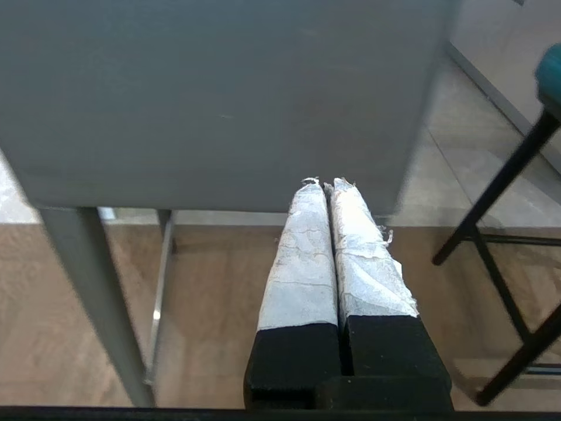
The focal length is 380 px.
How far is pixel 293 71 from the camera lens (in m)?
0.288

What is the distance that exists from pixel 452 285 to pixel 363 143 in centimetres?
81.1

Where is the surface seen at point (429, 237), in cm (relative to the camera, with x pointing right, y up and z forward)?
(44.5, -8.1, 111.6)

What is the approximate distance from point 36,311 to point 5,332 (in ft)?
0.225

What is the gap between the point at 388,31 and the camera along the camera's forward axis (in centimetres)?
26.6

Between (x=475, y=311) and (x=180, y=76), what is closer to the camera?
(x=180, y=76)

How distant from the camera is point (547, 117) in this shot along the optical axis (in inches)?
26.77

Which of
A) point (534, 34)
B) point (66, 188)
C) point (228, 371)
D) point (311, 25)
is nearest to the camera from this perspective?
point (311, 25)

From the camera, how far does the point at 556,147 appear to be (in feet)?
4.350

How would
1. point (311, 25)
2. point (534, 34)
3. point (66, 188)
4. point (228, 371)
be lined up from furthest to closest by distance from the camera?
point (534, 34)
point (228, 371)
point (66, 188)
point (311, 25)

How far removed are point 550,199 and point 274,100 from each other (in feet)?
4.280

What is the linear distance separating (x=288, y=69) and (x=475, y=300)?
90.8 cm

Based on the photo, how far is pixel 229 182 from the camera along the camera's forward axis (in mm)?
364

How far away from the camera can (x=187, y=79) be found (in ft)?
0.963

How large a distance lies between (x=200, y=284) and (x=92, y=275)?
1.717ft

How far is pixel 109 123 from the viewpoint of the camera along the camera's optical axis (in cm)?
31.8

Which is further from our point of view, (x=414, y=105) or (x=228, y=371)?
(x=228, y=371)

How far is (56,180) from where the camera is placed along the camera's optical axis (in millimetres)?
358

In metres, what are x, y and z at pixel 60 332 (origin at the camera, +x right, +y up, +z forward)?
(-0.486, -0.270, 0.845)

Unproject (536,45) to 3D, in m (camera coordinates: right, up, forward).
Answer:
(0.978, 0.631, 1.418)

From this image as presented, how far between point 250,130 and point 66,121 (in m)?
0.151

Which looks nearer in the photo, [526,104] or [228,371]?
[228,371]

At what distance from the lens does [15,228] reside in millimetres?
1042
